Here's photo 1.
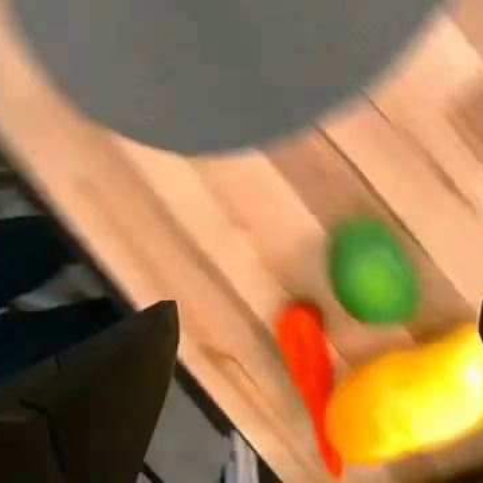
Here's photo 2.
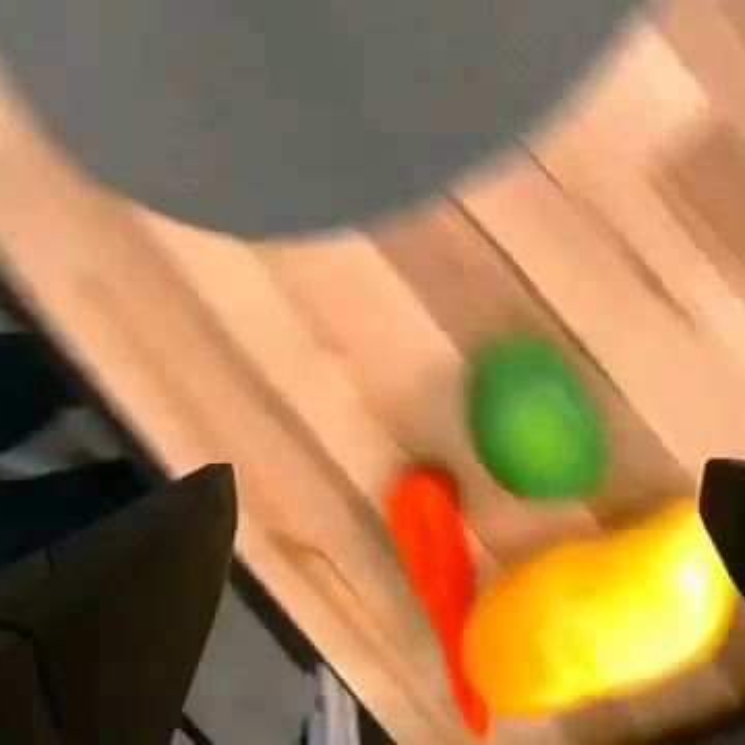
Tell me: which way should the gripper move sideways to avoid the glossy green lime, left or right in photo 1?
left

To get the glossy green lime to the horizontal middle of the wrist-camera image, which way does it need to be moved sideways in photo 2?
left

